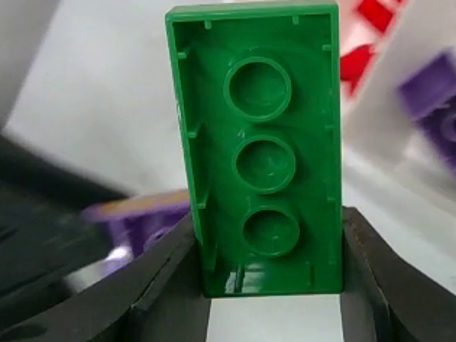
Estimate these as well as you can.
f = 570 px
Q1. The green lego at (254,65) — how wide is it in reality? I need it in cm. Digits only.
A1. 3.1

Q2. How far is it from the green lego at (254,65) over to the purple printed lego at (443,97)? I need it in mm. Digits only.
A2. 157

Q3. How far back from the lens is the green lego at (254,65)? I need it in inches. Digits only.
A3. 4.4

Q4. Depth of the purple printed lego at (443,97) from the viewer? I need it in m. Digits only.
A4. 0.251

